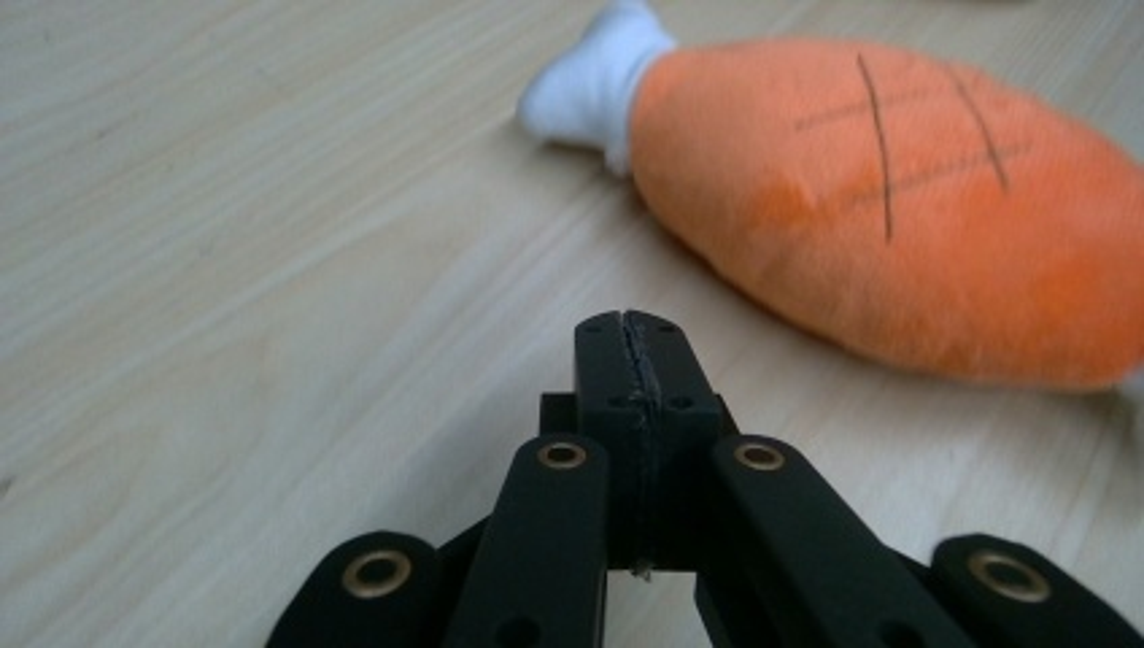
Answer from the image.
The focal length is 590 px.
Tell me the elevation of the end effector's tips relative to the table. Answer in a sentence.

The drop is 0.032 m.

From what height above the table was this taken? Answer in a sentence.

The camera is at 0.136 m.

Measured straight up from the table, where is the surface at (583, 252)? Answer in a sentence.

It's 0.000 m up.

